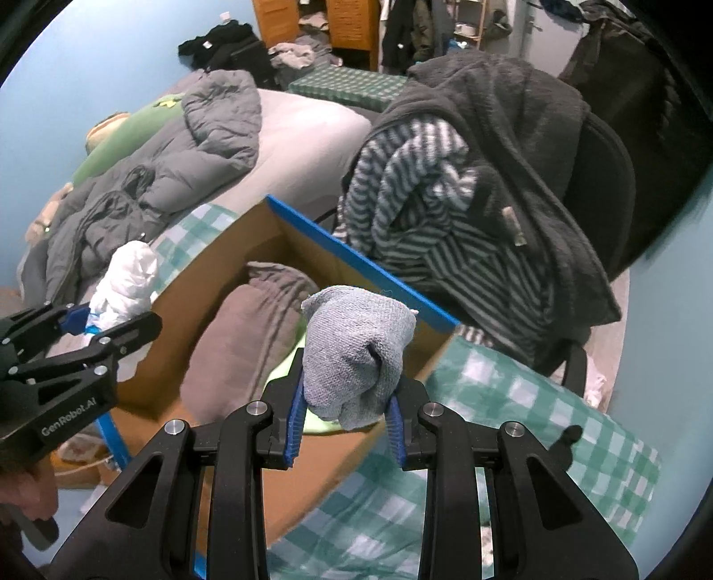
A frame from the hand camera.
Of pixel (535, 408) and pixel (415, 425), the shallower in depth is pixel (415, 425).
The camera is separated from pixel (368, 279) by 24 cm.
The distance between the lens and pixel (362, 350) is 8 cm.
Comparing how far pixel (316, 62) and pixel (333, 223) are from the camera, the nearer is pixel (333, 223).
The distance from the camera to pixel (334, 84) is 132 cm.
